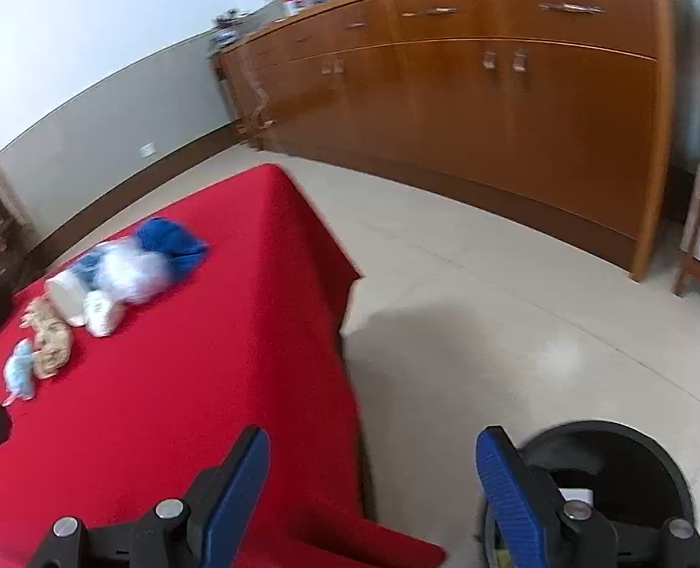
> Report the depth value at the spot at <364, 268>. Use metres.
Looks like 1.083 metres.
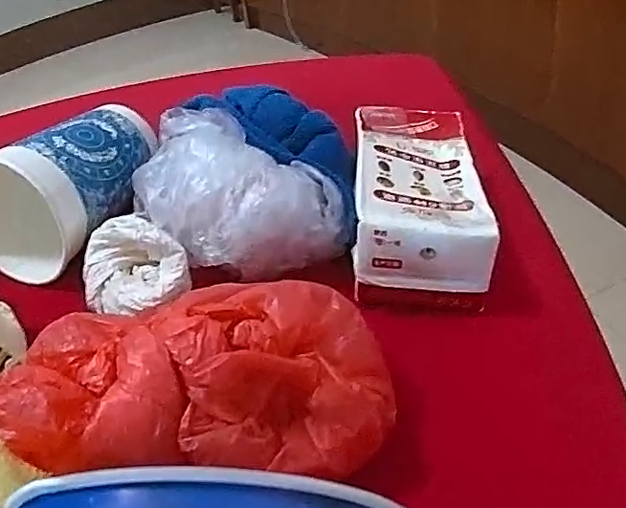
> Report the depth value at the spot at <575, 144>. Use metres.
Looks like 1.141 metres.
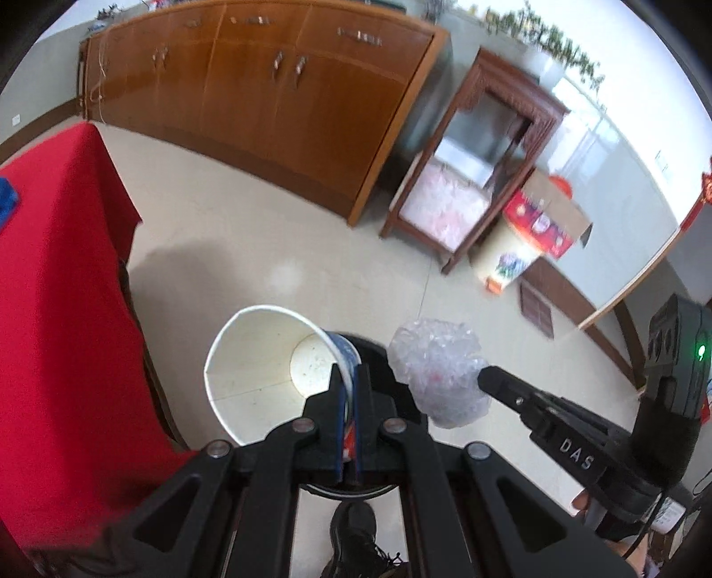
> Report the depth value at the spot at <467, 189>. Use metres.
Looks like 0.763 metres.
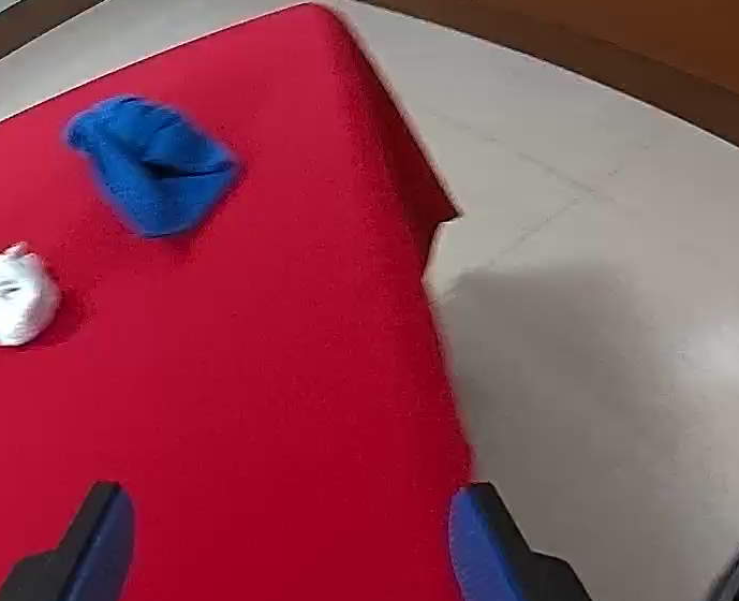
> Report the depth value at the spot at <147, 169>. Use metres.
Looks like 0.345 metres.
